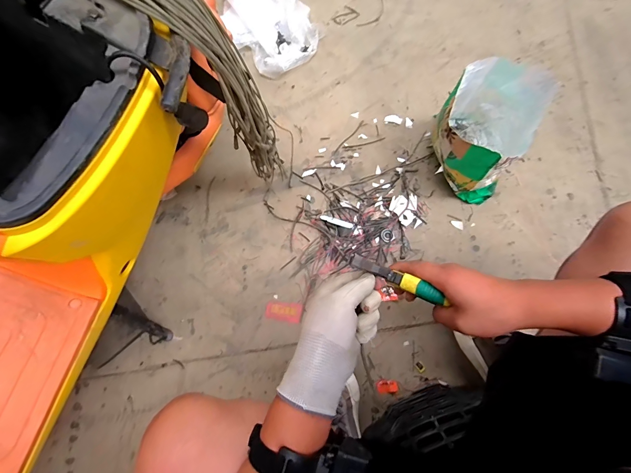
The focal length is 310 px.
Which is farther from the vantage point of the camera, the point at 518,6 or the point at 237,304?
the point at 518,6

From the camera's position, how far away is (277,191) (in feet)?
2.881

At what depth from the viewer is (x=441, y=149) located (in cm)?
73.5

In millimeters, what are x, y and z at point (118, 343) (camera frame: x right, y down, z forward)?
(-477, 261, 761)

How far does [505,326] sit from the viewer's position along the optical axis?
0.323 meters

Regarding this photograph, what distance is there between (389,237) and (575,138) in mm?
612

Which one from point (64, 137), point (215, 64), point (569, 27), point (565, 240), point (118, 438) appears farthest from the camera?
point (569, 27)

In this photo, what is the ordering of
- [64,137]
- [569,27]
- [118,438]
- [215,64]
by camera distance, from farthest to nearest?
1. [569,27]
2. [118,438]
3. [215,64]
4. [64,137]

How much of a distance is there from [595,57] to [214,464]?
1368 mm

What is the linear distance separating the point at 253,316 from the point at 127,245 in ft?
1.116

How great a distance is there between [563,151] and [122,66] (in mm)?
1053

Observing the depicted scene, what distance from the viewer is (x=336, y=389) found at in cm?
31.0

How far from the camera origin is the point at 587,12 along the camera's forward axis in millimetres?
991

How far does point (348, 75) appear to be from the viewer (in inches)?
38.60

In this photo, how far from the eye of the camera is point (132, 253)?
0.613 metres

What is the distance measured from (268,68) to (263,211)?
0.466 m

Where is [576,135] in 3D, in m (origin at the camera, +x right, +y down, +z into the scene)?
(0.741, -0.288, 0.890)

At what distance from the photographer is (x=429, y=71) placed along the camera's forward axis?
95.9cm

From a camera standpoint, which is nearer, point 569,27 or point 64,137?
point 64,137

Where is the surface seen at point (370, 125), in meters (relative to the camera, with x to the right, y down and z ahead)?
(0.163, -0.330, 0.931)

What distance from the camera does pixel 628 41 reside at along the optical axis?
0.957 meters

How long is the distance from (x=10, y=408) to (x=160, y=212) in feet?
1.686
